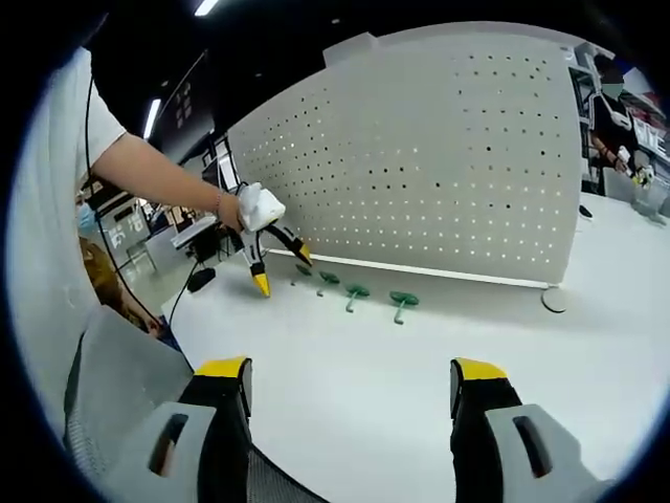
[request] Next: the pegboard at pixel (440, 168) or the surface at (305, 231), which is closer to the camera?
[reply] The pegboard at pixel (440, 168).
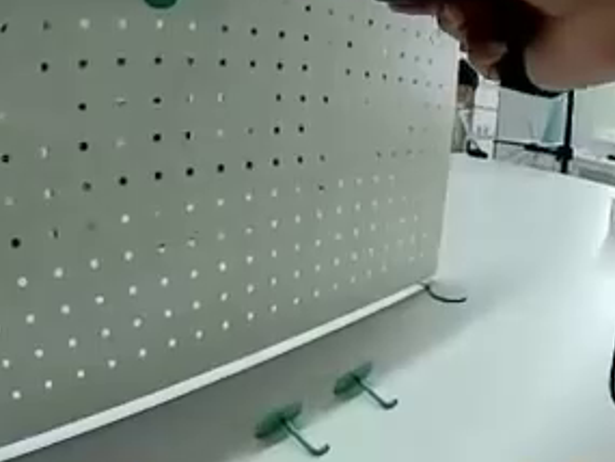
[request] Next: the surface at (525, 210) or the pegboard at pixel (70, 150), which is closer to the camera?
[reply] The pegboard at pixel (70, 150).
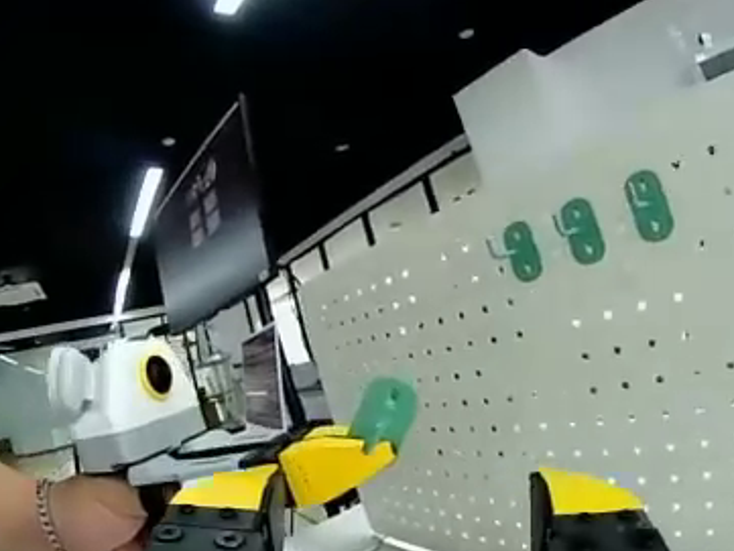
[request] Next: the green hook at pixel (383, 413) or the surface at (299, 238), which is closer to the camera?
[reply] The green hook at pixel (383, 413).
